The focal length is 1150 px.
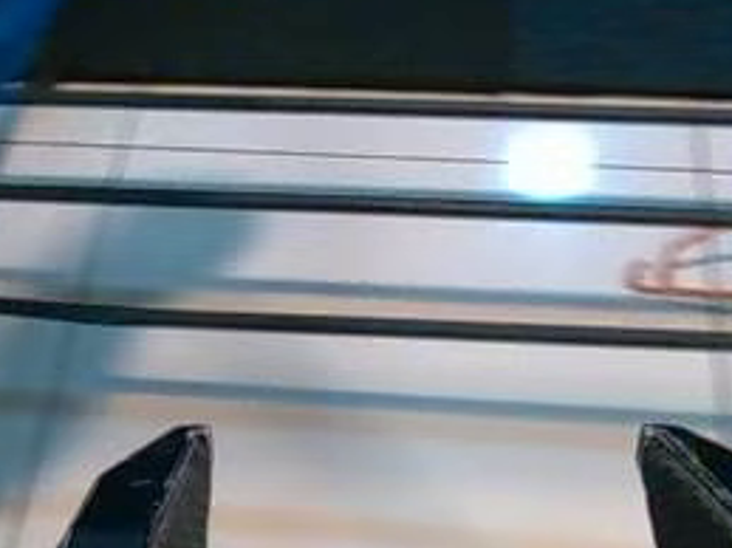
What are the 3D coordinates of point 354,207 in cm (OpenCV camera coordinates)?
(-0.9, -4.9, 88.2)

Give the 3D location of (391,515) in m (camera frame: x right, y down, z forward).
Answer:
(0.018, 0.176, 0.838)

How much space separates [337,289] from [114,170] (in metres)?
0.244

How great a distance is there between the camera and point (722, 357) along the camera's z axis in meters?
0.913

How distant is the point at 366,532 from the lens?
83.2cm

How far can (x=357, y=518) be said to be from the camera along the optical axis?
2.746 ft

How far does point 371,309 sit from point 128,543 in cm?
86.2

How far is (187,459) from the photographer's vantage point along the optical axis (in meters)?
0.102

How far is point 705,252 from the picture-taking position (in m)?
0.976

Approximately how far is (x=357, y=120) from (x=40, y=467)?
42.6 centimetres

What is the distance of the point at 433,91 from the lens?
1.095 meters

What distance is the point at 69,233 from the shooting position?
3.273 ft

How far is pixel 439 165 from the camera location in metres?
1.040

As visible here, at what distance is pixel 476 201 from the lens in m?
0.887

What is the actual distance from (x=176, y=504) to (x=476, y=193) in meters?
0.875

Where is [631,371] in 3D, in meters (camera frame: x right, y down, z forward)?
(0.206, 0.077, 0.910)
